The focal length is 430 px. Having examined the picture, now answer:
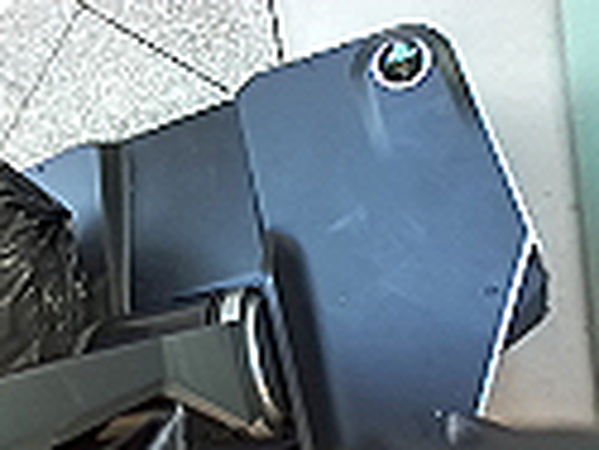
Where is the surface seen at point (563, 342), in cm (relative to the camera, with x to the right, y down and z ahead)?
(35.6, 16.1, 62.6)

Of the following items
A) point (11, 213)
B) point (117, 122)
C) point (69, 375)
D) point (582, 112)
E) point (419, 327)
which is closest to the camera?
point (69, 375)

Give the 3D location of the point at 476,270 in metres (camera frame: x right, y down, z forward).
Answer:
(0.155, 0.040, 0.399)

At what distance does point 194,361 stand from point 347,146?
0.875 ft

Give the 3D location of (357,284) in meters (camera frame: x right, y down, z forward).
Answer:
(0.053, 0.056, 0.413)

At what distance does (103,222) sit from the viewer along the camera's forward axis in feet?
1.654

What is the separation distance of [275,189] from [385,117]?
0.132 m

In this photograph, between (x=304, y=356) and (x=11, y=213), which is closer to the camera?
(x=11, y=213)

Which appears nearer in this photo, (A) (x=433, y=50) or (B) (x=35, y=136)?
(A) (x=433, y=50)

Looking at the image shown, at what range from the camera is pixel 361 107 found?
1.482 ft

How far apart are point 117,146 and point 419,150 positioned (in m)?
0.378

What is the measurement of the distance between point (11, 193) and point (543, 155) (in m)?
0.681

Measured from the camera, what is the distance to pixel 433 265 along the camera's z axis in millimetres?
407

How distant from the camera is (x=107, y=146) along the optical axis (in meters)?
0.544

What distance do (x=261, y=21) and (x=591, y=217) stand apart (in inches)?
24.42

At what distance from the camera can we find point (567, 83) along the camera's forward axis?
0.676 m

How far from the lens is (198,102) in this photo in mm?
800

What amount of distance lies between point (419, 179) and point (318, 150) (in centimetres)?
10.3

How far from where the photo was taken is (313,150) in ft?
1.487

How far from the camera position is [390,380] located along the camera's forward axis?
39.0 cm

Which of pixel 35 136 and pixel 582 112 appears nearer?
pixel 582 112

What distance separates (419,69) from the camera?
0.442 m

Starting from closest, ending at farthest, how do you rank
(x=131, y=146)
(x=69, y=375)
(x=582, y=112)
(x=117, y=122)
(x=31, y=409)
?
(x=31, y=409) < (x=69, y=375) < (x=131, y=146) < (x=582, y=112) < (x=117, y=122)
